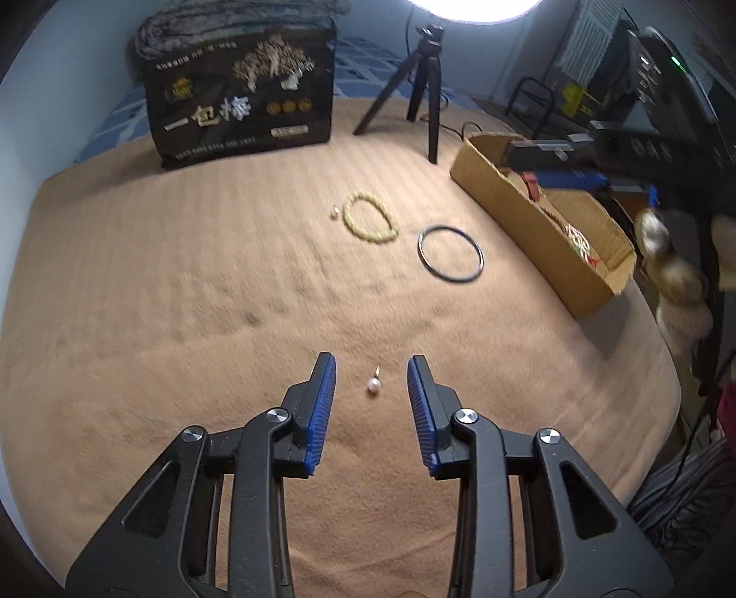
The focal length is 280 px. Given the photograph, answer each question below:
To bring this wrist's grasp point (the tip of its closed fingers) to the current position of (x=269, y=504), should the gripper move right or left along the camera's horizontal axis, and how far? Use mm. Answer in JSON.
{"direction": "left", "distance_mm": 21}

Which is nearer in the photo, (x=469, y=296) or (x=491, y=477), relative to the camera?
(x=491, y=477)

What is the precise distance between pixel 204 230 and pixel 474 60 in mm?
2073

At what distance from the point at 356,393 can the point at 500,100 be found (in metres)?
2.41

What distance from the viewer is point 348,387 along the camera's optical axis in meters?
0.19

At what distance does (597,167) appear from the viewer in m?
0.10

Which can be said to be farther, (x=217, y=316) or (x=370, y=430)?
(x=217, y=316)

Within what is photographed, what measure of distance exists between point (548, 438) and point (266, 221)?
0.27 m

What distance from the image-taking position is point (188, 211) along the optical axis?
0.800ft

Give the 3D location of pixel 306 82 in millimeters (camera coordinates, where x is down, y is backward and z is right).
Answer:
(-251, -271, -76)

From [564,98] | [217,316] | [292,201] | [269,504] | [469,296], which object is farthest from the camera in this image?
[564,98]

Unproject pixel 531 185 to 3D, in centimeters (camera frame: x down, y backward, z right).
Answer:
(-12.2, -27.4, 18.9)

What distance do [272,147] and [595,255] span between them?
0.48 m

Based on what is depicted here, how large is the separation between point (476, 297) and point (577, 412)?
0.526 feet

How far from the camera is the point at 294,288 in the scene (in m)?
0.22

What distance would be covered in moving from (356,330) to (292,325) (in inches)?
1.89

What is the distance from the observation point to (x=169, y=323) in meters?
0.18

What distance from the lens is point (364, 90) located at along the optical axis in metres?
0.51

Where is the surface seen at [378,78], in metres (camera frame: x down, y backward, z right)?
(-0.553, -0.591, 0.026)

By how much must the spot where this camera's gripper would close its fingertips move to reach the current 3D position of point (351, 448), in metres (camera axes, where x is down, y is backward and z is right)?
(0.070, -0.035, -0.011)

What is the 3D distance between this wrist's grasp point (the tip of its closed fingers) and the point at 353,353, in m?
0.07

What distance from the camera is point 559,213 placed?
362 millimetres

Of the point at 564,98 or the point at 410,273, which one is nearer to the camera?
the point at 410,273

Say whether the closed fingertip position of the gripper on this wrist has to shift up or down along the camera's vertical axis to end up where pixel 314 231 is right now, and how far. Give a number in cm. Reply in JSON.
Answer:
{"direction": "up", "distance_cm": 8.9}

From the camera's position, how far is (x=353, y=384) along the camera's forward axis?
0.621 ft

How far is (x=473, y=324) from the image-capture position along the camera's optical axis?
0.23m

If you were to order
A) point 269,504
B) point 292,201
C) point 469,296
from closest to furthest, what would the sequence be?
point 269,504, point 469,296, point 292,201
